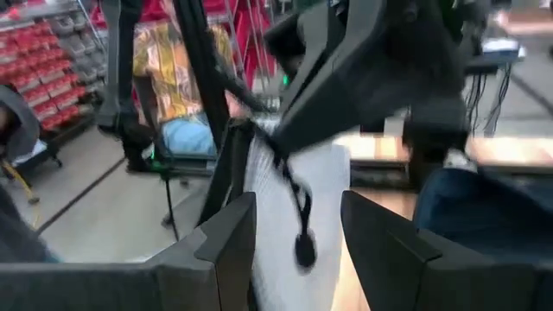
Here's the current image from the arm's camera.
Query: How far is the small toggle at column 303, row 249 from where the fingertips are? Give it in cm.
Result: About 4.0 cm
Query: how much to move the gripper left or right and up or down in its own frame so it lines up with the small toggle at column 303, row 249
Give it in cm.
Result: 0.4 cm to the right, 3.6 cm down
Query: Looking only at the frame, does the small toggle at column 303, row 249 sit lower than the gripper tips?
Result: Yes
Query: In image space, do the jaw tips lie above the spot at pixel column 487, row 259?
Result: Yes
